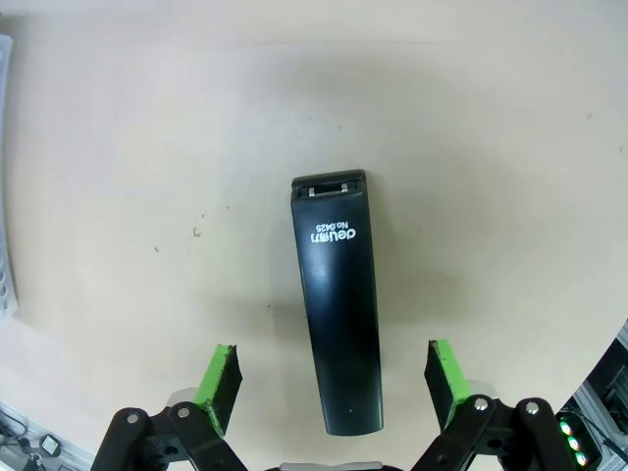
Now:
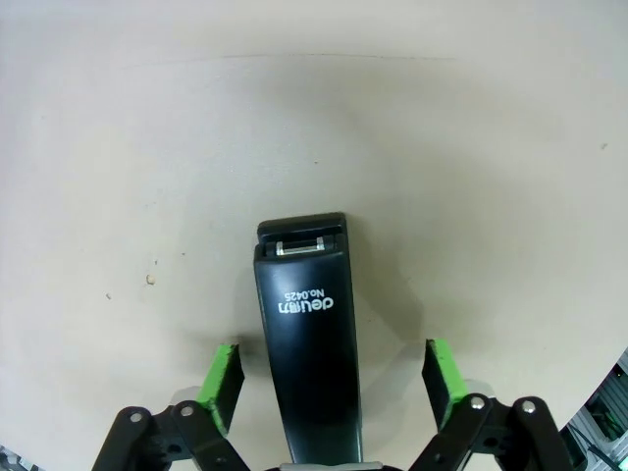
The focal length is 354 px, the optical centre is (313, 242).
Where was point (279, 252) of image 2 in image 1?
[311, 195]
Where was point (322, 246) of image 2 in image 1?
[346, 190]
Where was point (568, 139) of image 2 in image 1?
[554, 110]
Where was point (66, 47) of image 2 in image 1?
[125, 35]
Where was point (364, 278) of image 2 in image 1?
[381, 228]
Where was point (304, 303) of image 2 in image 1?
[332, 233]
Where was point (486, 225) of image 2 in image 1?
[484, 183]
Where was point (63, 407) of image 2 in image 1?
[99, 367]
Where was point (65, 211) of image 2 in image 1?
[121, 174]
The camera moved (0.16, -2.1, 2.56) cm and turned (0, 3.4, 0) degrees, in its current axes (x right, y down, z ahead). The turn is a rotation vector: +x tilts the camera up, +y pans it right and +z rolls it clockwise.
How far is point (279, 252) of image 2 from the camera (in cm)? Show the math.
Match in image 1: (311, 195)
Lens distortion: small
With the camera's turn undone = (311, 195) rotated by (0, -3.4, 0) degrees = (290, 195)
Parallax in y = 195 - 252 = -57 px
Pixels from centre = 195 - 242 = -47 px
Depth = (focal length · move down - pixels from centre · move ahead) / parallax = (354 · (-2.1) - (-47) · 2.56) / (-57) = (-743.4 - (-120.32)) / (-57) = -623.08 / (-57) = 10.9 cm
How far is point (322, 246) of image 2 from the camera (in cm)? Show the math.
Match in image 1: (346, 190)
Lens distortion: small
With the camera's turn undone = (346, 190) rotated by (0, -3.4, 0) degrees = (325, 190)
Parallax in y = 190 - 246 = -56 px
Pixels from centre = 190 - 242 = -52 px
Depth = (focal length · move down - pixels from centre · move ahead) / parallax = (354 · (-2.1) - (-52) · 2.56) / (-56) = (-743.4 - (-133.12)) / (-56) = -610.28 / (-56) = 10.9 cm
